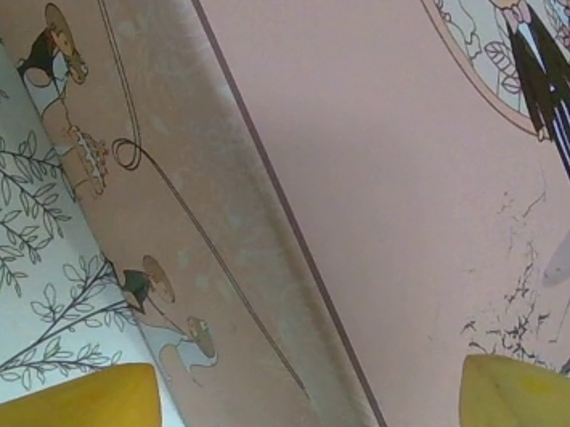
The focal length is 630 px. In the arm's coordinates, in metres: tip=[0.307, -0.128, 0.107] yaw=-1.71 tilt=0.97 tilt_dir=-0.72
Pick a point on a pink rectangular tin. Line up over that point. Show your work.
Pink rectangular tin: pixel (310, 16)
Spot straight below the gripper: (278, 388)
Offset right in the image ≈ 0.006 m
Offset up in the image ≈ 0.067 m
Image right, in the arm's axes = (cos(yaw), sin(yaw)) = (cos(-1.71), sin(-1.71)) = (-0.139, -0.990)
Image up, in the arm's axes = (-sin(yaw), cos(yaw)) = (0.990, -0.139)
Move = offset right * image right + offset up * image up = 0.006 * (-0.139, -0.990) + 0.067 * (0.990, -0.139) = (0.065, -0.015) m
New position = tip + move = (0.307, -0.128) + (0.065, -0.015) = (0.372, -0.143) m
Distance to move = sqrt(0.065^2 + (-0.015)^2) = 0.067 m
Lined up to begin with (within 0.02 m)? 0.067 >= 0.02, so no
